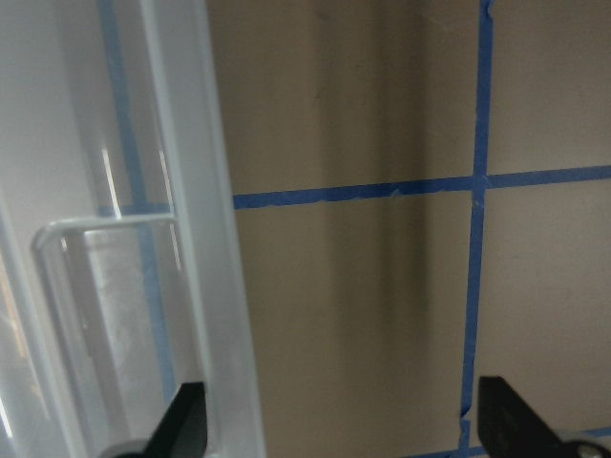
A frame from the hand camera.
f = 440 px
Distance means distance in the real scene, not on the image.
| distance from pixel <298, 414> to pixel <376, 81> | 26.2 cm |
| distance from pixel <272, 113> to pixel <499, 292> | 22.2 cm |
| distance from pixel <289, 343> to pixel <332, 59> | 20.6 cm |
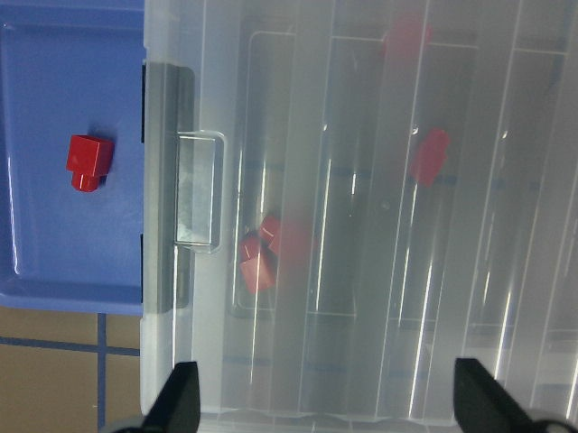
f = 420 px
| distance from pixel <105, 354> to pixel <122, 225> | 16.0 cm |
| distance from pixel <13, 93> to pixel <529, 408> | 55.8 cm |
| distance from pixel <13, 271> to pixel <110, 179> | 15.9 cm |
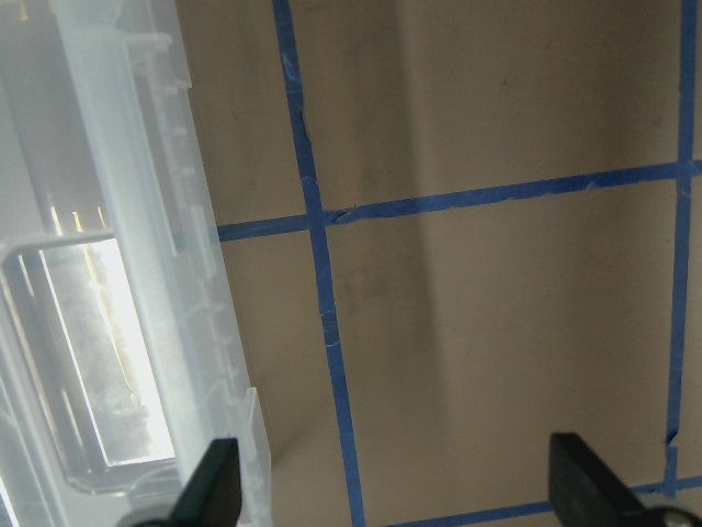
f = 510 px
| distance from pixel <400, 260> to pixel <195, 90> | 16.1 cm |
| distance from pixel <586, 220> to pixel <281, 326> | 21.0 cm |
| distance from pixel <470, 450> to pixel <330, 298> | 15.4 cm |
